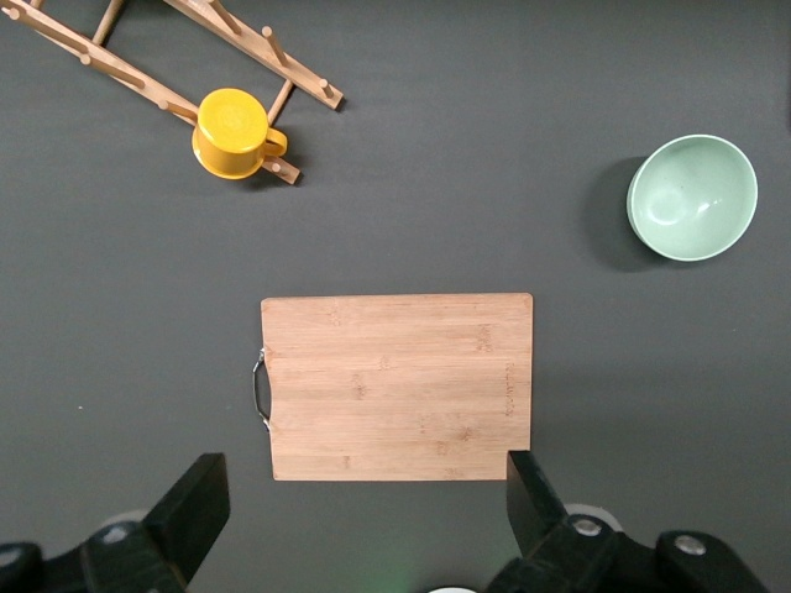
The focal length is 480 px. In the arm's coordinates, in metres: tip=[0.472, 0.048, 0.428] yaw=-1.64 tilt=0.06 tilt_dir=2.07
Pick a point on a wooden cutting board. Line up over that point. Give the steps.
Wooden cutting board: at (397, 388)
Where the gripper would land: (407, 311)
Offset right in the picture: about -0.015 m
Offset up in the picture: about -0.096 m
Picture right, in the arm's axes = (cos(yaw), sin(yaw)) = (cos(-1.64), sin(-1.64)) = (-0.069, -0.998)
Picture up, in the arm's axes = (-sin(yaw), cos(yaw)) = (0.998, -0.069)
Move = offset right * picture right + offset up * picture up = -0.015 * (-0.069, -0.998) + (-0.096) * (0.998, -0.069) = (-0.095, 0.022) m
Target = tip + move = (0.472, 0.048) + (-0.095, 0.022) = (0.377, 0.070) m
Distance to move = sqrt((-0.095)^2 + 0.022^2) = 0.098 m
Lined up before the move (within 0.02 m)? 0.098 >= 0.02, so no
